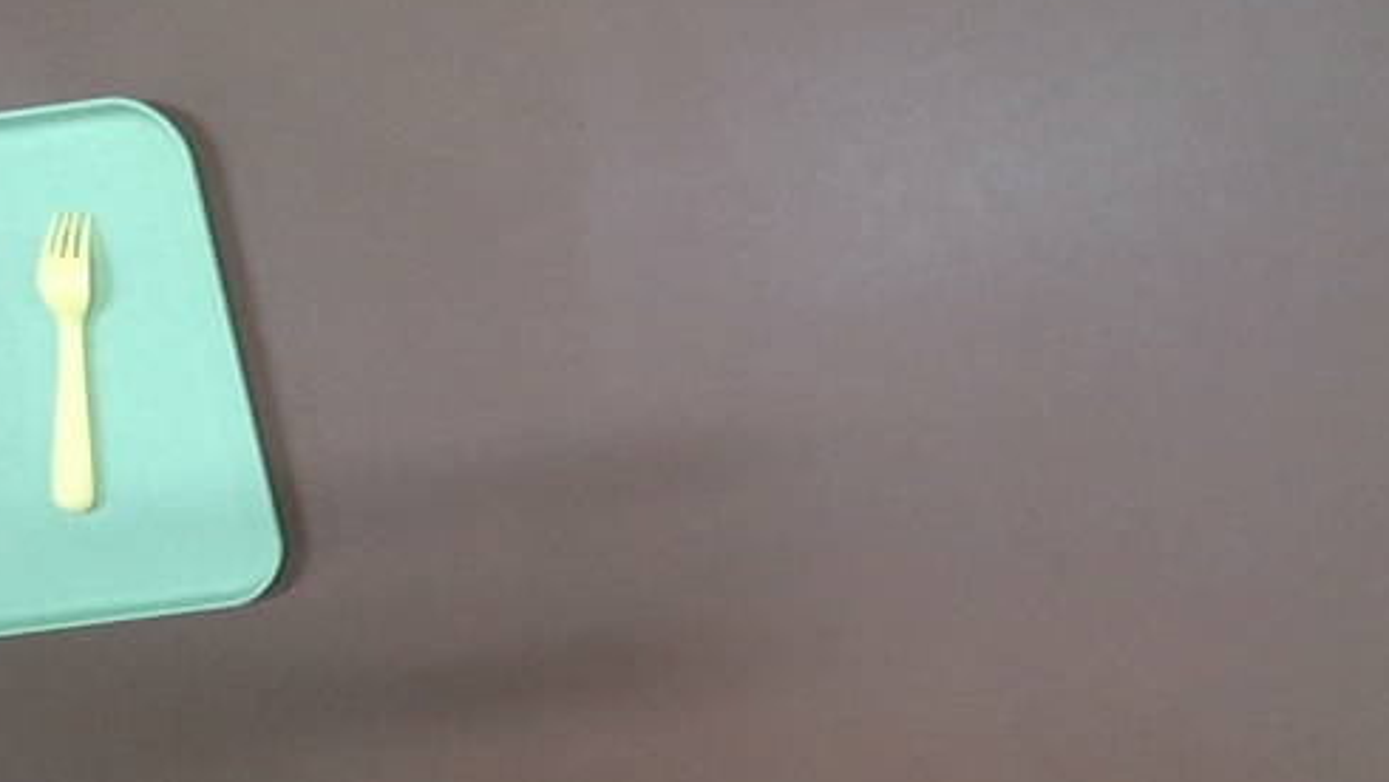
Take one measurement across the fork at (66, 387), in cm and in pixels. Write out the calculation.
Actual size ≈ 15.6 cm
Edges: (64, 213), (68, 511)
Size in the image = √((68 − 64)² + (511 − 213)²) = 298 px
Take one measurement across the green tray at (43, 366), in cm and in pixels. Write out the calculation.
Actual size ≈ 26.9 cm
Edges: (11, 114), (76, 625)
Size in the image = √((76 − 11)² + (625 − 114)²) = 515 px
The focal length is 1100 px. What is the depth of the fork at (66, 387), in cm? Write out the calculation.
Distance from the camera = focal length × actual size / size in the image = 1100 × 15.6 / 298 = 57.6 cm
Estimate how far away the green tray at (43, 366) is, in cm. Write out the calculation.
Distance from the camera = focal length × actual size / size in the image = 1100 × 26.9 / 515 = 57.5 cm
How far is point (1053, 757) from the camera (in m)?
0.633
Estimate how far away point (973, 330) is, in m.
0.577
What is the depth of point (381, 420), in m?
0.588
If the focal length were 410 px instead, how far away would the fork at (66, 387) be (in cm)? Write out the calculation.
Distance from the camera = focal length × actual size / size in the image = 410 × 15.6 / 298 = 21.5 cm
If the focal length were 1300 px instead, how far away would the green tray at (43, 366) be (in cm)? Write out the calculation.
Distance from the camera = focal length × actual size / size in the image = 1300 × 26.9 / 515 = 67.9 cm
